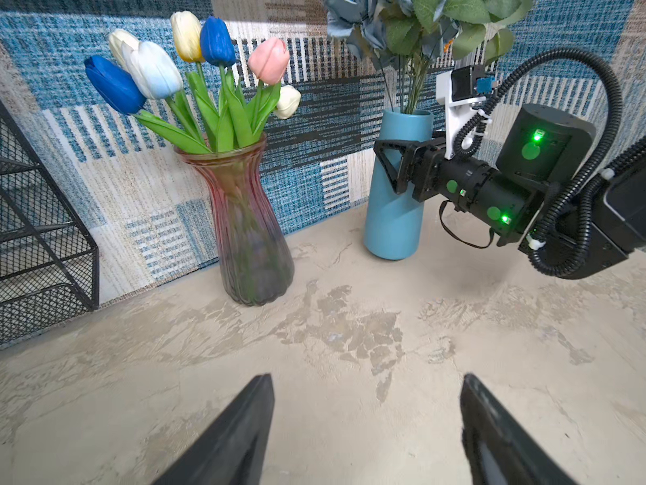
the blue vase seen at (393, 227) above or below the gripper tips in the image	above
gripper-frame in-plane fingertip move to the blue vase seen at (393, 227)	right 2.1 inches and down 3.9 inches
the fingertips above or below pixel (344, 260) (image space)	below
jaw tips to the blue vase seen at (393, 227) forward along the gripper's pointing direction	13.3 inches
